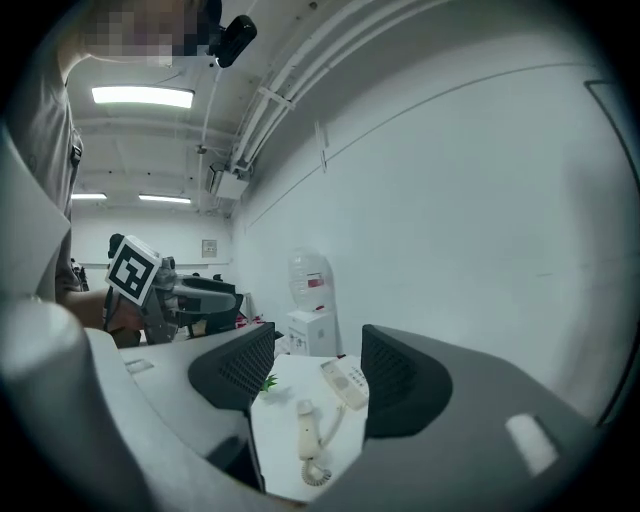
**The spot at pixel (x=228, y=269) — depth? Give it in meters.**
4.379 meters

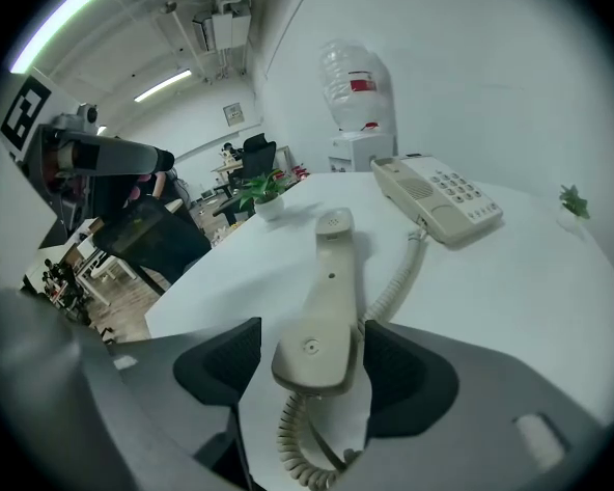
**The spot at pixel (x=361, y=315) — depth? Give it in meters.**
0.131 meters

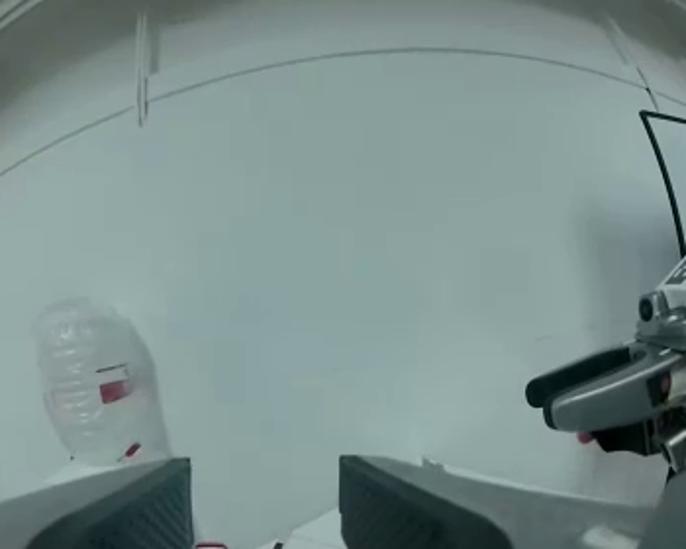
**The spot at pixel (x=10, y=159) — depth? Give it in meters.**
0.828 meters

